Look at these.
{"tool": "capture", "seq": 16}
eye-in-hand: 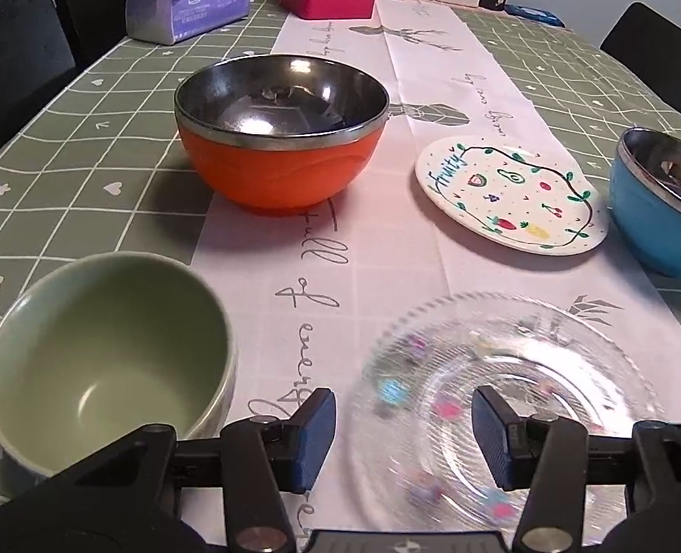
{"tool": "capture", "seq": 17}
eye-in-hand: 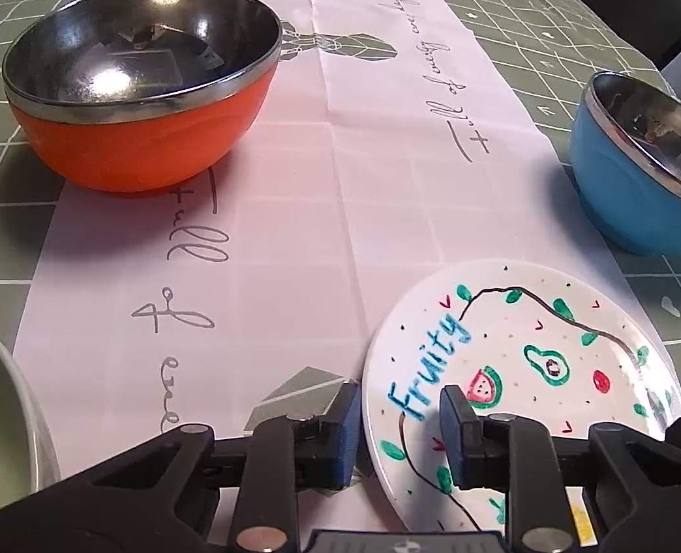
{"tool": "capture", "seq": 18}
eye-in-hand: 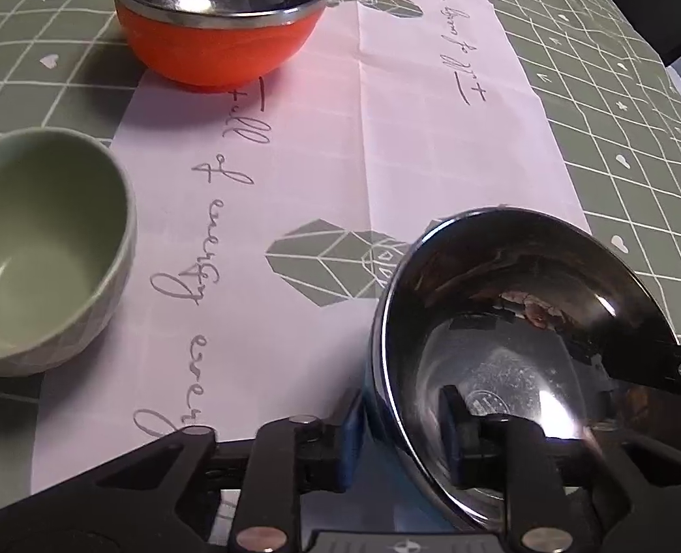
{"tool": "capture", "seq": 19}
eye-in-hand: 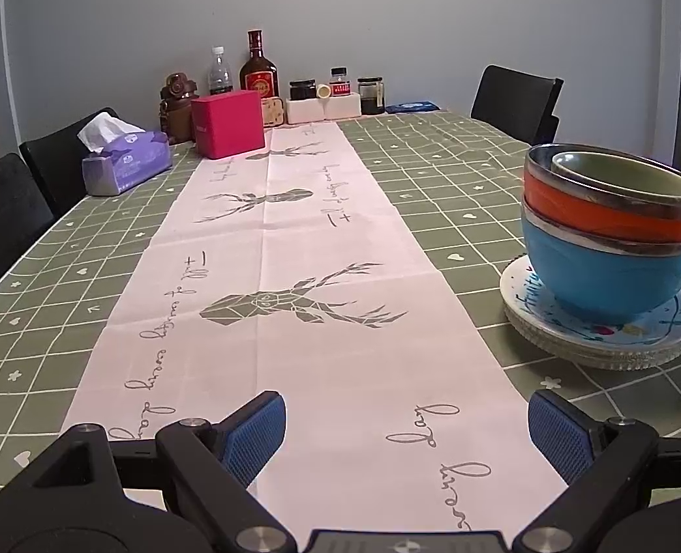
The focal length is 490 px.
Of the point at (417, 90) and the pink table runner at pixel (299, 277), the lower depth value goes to the pink table runner at pixel (299, 277).
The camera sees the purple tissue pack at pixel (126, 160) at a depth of 78.7cm.
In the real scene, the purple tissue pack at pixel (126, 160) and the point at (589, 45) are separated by 134.0cm, point to point.
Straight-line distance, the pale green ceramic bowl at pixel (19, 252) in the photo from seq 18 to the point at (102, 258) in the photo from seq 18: 5.1cm.
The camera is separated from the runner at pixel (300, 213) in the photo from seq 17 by 22.7cm.
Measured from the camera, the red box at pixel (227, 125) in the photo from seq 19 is 91.0cm away.
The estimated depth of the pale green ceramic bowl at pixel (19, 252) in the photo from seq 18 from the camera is 19.0cm.
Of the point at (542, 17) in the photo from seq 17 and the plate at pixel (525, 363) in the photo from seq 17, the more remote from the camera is the point at (542, 17) in the photo from seq 17.
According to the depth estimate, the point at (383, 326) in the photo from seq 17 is 18.0cm from the camera.
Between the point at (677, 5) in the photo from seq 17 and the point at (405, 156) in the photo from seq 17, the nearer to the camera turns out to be the point at (405, 156) in the photo from seq 17.
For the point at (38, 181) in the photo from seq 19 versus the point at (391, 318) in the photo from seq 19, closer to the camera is the point at (391, 318) in the photo from seq 19.
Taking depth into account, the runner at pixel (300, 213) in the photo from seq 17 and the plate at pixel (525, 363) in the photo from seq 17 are 12.1cm apart.
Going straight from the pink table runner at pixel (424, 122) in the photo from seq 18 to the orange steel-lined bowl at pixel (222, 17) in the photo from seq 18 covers 15.3cm.
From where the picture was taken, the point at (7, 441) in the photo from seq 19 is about 26.9cm away.
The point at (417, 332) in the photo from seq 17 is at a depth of 18.3cm.
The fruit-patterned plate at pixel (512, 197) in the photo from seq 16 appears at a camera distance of 33.4cm.
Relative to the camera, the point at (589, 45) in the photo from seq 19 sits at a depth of 125.4cm.
